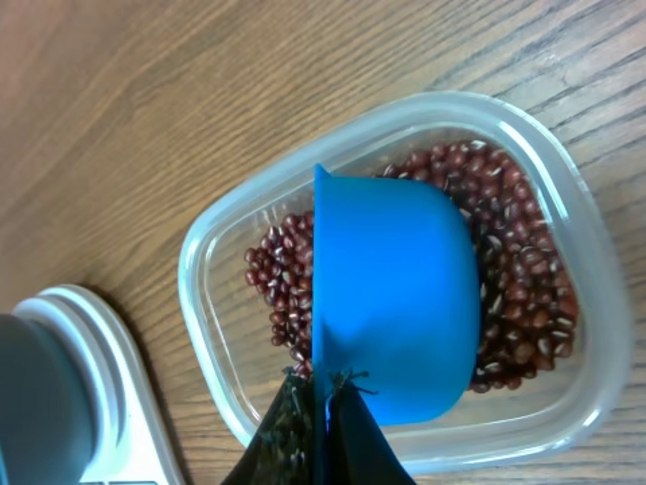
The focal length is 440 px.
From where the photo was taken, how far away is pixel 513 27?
175 mm

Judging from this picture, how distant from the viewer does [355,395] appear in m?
0.081

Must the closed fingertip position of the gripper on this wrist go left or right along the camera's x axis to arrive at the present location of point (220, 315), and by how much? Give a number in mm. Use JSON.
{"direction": "left", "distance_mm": 48}

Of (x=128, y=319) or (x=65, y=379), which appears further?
(x=128, y=319)

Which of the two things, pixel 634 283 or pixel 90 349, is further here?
pixel 90 349

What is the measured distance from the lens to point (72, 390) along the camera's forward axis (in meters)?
0.291

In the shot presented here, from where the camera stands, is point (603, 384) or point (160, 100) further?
point (160, 100)

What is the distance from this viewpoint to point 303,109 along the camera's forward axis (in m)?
0.232

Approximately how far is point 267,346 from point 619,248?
0.629 ft

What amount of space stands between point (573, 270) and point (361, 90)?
0.445 ft

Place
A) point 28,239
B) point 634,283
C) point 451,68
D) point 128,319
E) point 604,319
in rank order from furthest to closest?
point 28,239, point 128,319, point 451,68, point 634,283, point 604,319

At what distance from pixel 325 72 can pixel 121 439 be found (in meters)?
0.295

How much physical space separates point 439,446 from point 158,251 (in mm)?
235

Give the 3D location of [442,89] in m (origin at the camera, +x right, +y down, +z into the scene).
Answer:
(0.053, -0.068, 0.193)

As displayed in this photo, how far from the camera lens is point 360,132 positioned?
140 millimetres

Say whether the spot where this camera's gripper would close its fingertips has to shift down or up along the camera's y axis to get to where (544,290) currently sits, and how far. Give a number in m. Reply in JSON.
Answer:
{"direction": "up", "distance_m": 0.018}

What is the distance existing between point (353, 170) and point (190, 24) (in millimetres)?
172

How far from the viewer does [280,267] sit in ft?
0.658

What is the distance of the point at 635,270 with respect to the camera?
0.165 meters

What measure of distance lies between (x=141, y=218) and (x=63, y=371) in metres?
0.114

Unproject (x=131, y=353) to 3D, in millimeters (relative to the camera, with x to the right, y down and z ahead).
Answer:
(-140, 81, 321)

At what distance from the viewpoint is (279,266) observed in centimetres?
20.1

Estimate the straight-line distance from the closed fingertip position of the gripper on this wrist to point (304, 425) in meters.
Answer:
0.026

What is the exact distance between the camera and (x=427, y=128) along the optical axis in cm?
13.7

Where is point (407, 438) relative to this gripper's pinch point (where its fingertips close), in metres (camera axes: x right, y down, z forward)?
(0.029, 0.037, 0.063)

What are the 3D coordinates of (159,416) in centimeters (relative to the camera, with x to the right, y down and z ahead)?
(-12.1, 13.0, 32.6)

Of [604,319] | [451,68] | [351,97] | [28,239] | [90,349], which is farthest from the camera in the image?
[28,239]
